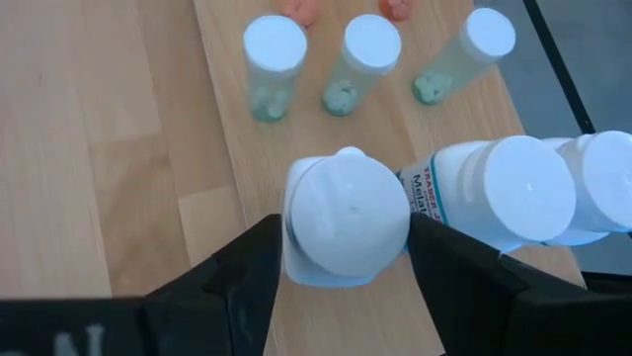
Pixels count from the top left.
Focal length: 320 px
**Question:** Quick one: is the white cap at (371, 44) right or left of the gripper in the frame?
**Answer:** right

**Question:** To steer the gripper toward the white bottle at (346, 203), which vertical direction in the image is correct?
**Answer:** up

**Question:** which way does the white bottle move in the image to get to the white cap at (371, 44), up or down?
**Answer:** up

